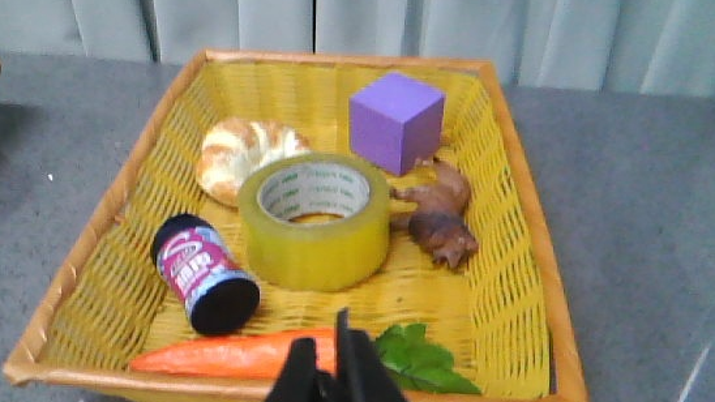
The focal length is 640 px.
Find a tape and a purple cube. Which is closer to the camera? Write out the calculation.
Tape: pixel (330, 255), depth ≈ 42.8 cm
Purple cube: pixel (397, 111), depth ≈ 53.0 cm
Depths: 42.8 < 53.0
Answer: tape
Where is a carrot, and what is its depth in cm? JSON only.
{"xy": [217, 356], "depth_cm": 36.7}
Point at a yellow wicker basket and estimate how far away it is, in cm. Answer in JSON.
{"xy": [107, 308], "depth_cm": 39.4}
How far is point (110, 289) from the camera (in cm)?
40.3
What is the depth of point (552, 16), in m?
0.693
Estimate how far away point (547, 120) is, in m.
0.678
